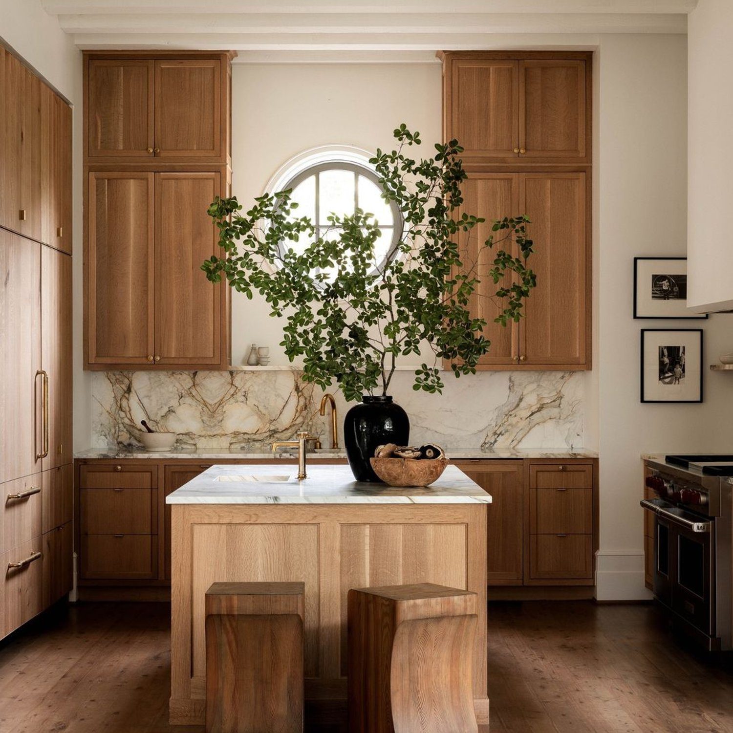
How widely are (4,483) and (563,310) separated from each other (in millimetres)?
3374

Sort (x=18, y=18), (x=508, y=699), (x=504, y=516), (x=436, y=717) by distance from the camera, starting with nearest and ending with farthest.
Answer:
1. (x=436, y=717)
2. (x=508, y=699)
3. (x=18, y=18)
4. (x=504, y=516)

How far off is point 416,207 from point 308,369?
0.83 m

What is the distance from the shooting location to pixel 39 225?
14.9 feet

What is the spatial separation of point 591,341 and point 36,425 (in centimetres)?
332

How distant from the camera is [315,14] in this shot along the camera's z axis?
5031 millimetres

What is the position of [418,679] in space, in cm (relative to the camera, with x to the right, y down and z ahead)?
(18, 106, 287)

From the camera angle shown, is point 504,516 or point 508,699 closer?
point 508,699

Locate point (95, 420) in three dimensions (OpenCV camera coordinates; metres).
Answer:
(-1.80, 0.36, 5.64)

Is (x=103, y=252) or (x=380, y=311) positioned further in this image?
(x=103, y=252)

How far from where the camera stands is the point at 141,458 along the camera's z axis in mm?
5062

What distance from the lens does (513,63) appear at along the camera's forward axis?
5348 mm

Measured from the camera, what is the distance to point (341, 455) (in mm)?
5152

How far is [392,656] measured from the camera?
2807 mm

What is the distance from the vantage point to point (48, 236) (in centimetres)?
470

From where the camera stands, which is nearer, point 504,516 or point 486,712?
point 486,712

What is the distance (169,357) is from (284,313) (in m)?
0.83

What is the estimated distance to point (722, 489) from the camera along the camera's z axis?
3998 mm

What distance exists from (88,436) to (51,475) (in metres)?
0.89

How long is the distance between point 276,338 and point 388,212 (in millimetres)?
1166

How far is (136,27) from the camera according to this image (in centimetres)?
504

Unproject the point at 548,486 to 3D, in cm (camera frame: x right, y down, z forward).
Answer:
(110, 73, 516)

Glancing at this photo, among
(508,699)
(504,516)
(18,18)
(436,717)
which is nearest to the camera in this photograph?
(436,717)
